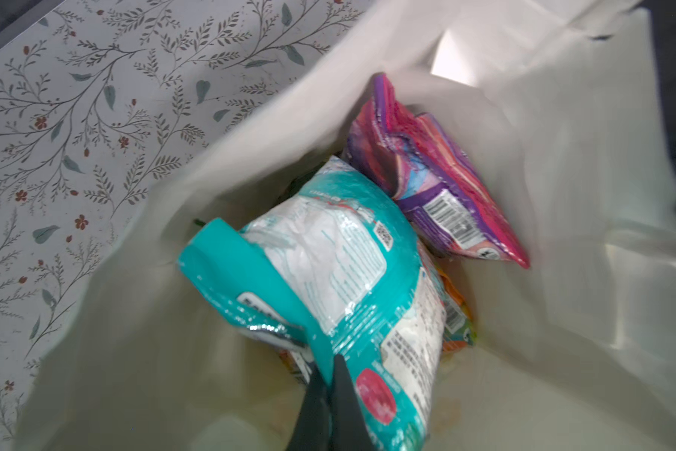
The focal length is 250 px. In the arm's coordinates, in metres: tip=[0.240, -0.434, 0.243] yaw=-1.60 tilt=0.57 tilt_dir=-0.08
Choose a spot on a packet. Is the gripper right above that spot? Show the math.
Packet: at (400, 149)
Spot straight below the gripper: (320, 289)
Error right in the image ≈ 0.044 m
Error up in the image ≈ 0.096 m
Image right, in the arm's axes = (cos(yaw), sin(yaw)) = (cos(-1.60), sin(-1.60)) = (-0.029, -1.000)
Image up, in the arm's axes = (-sin(yaw), cos(yaw)) = (1.000, -0.029)
Move = error right × image right + error up × image up = 0.044 × (-0.029, -1.000) + 0.096 × (1.000, -0.029) = (0.095, -0.047) m
Goal = tip + move = (0.240, -0.434) + (0.095, -0.047) = (0.335, -0.481) m
Length of the move = √(0.095² + (-0.047)²) = 0.106 m
Lined up (within 0.02 m)? 0.106 ≥ 0.02, so no
